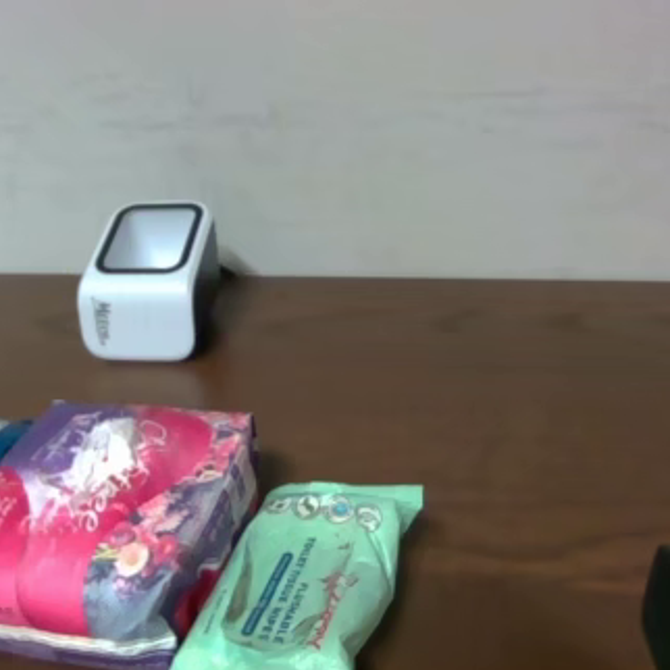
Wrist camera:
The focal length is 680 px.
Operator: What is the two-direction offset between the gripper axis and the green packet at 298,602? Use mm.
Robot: right: 3; down: 122
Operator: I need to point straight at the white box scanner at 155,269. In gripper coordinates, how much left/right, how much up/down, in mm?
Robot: left: 99; down: 62
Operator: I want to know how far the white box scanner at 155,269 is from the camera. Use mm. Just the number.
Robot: 482
